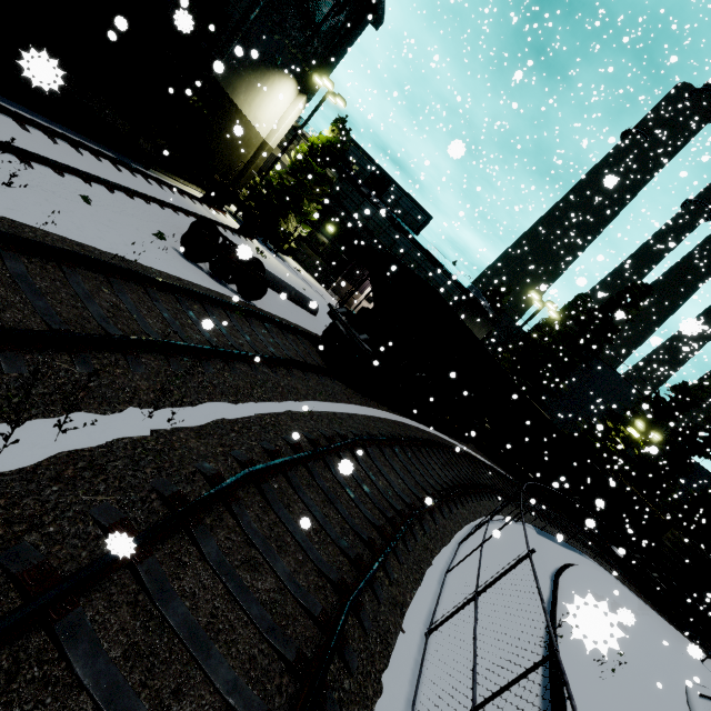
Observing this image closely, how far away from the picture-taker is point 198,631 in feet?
10.3

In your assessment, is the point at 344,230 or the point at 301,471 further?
the point at 344,230

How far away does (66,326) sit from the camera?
4770 millimetres

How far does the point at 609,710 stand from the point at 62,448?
11.5m

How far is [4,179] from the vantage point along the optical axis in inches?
268

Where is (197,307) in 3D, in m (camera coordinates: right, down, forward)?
(-3.73, -1.14, 8.37)

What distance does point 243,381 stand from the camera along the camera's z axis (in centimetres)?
732

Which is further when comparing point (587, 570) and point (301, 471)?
point (587, 570)

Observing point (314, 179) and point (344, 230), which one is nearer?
point (314, 179)

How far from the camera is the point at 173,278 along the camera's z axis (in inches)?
350

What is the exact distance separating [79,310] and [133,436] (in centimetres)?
234

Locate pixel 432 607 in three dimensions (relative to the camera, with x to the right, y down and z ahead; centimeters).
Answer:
(134, 438, 619)

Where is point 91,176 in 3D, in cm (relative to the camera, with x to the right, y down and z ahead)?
(-703, -478, 948)

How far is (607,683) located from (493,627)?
4.44 meters

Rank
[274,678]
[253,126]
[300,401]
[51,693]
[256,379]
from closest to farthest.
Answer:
1. [51,693]
2. [274,678]
3. [256,379]
4. [300,401]
5. [253,126]

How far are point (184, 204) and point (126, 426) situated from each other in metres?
14.2

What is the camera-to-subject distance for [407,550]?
686 centimetres

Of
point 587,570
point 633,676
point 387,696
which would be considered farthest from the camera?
point 587,570

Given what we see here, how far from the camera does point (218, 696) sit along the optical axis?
115 inches

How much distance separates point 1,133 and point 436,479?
14.2 meters

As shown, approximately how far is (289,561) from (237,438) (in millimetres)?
2061

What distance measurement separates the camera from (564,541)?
20031 mm

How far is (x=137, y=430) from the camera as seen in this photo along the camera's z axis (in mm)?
4508
